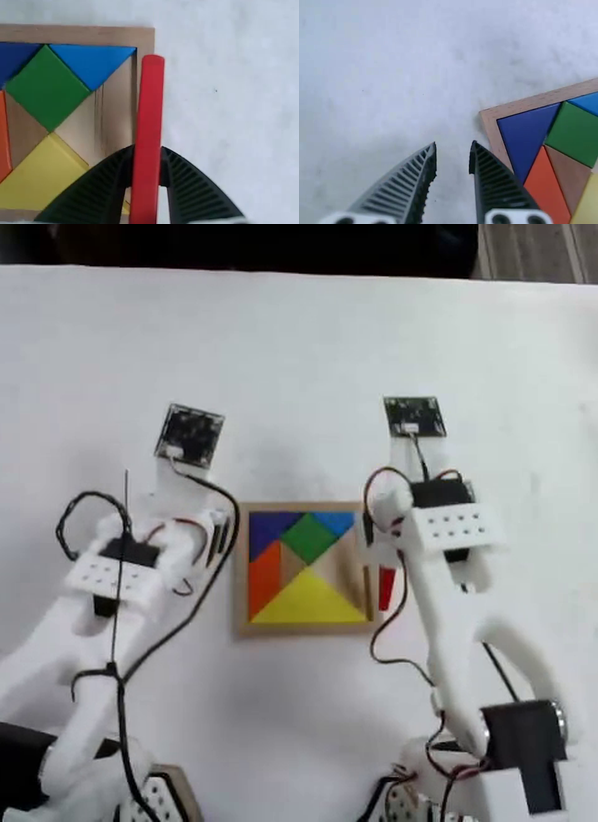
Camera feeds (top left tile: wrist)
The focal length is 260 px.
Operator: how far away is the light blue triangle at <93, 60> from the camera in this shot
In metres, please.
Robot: 0.138 m
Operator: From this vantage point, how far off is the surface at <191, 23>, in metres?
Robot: 0.137 m
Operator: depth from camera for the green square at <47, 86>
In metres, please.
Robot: 0.143 m
